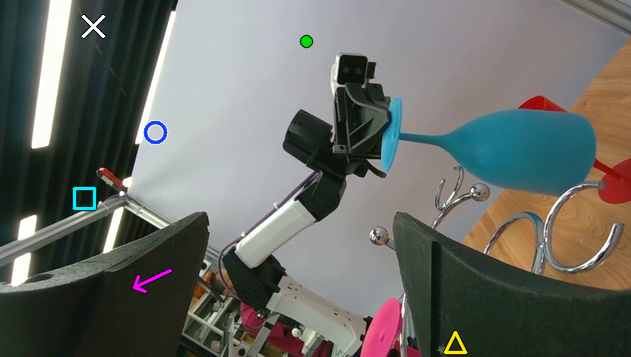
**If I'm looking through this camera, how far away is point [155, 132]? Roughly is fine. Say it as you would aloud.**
ninety-seven centimetres

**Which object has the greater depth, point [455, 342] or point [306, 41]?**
point [306, 41]

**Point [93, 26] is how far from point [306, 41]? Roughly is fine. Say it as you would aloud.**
one hundred ninety-one centimetres

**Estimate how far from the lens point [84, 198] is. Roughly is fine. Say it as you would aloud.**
two hundred fifty-nine centimetres

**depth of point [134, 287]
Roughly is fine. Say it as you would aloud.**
nine centimetres

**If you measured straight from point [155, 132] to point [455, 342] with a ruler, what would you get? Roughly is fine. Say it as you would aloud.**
one hundred four centimetres

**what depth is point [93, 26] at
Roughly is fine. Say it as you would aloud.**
one hundred ninety-eight centimetres

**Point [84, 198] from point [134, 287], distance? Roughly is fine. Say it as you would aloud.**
three hundred ten centimetres

